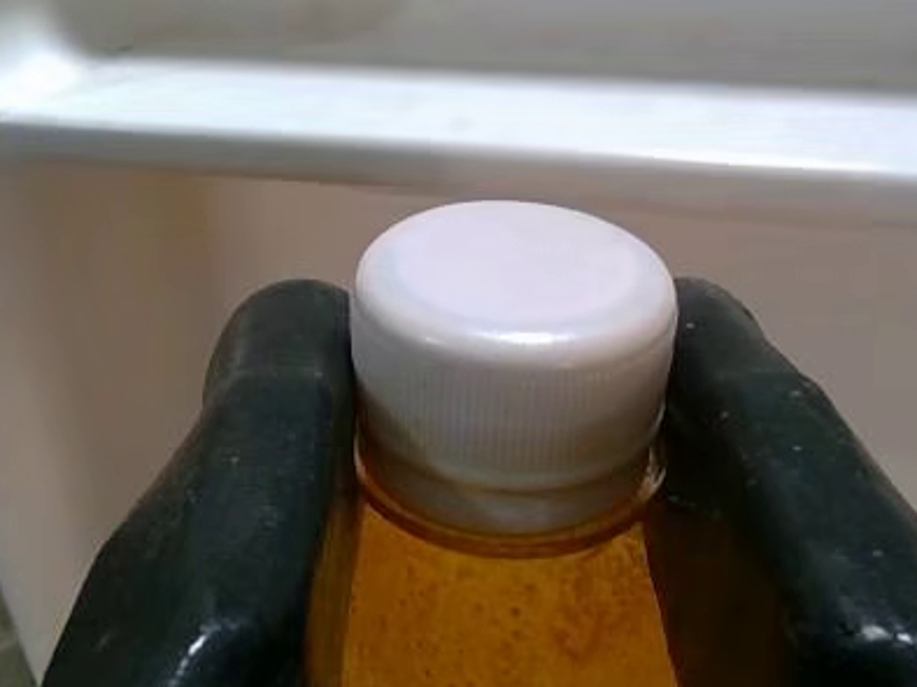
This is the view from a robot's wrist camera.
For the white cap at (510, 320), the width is 2.6 centimeters.
